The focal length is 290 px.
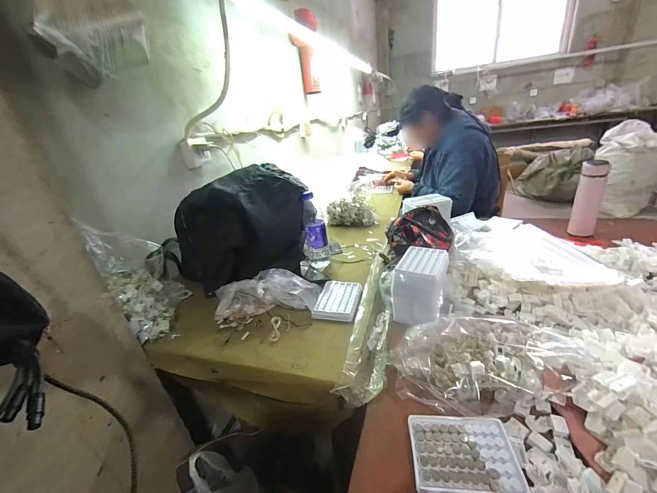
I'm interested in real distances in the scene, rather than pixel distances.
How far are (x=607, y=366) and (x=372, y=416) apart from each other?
35.2cm

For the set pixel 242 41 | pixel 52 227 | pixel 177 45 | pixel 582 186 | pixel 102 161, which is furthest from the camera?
pixel 242 41

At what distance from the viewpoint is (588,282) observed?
576 mm

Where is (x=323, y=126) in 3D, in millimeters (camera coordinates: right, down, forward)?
(-41, -954, 2292)

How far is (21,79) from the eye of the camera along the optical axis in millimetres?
683

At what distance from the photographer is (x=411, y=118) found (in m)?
1.414

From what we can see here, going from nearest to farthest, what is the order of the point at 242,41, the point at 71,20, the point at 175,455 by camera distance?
the point at 71,20
the point at 175,455
the point at 242,41

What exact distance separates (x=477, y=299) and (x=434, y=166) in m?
0.826

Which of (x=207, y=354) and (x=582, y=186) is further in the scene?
(x=582, y=186)

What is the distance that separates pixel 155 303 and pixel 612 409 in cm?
84.6

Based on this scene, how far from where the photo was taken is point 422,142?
1438mm

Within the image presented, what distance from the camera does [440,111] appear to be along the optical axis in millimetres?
1331

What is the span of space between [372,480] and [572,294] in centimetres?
56.8

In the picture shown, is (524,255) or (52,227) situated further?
(524,255)

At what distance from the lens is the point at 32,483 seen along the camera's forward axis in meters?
0.437

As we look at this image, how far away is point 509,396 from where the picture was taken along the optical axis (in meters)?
0.462

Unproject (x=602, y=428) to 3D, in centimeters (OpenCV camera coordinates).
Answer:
(35.4, 23.6, 37.2)

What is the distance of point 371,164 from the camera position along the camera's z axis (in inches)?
88.46

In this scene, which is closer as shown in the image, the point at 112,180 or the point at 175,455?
the point at 175,455

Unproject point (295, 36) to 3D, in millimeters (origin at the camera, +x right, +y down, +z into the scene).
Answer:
(-195, -1242, 1699)

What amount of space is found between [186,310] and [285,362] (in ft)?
1.286

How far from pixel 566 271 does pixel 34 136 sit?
125.2 centimetres

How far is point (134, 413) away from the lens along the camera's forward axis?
59.7 cm
